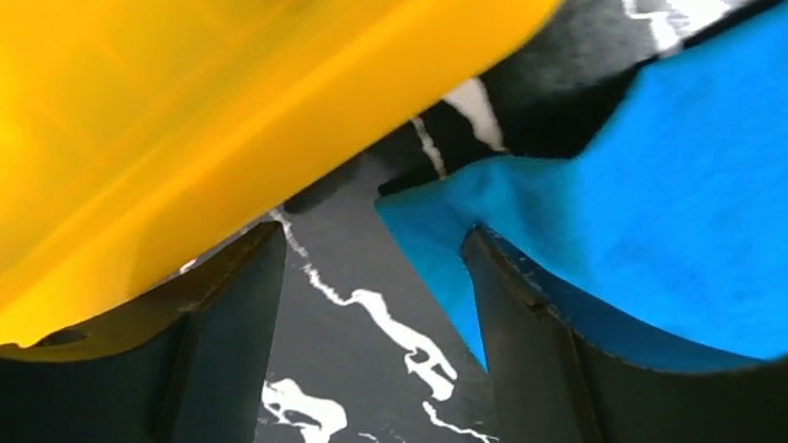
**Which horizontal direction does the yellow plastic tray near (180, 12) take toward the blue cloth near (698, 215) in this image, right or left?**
Right.

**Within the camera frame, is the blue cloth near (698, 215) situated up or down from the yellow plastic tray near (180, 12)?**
Down.

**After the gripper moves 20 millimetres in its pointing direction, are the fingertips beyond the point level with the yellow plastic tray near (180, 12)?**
No.

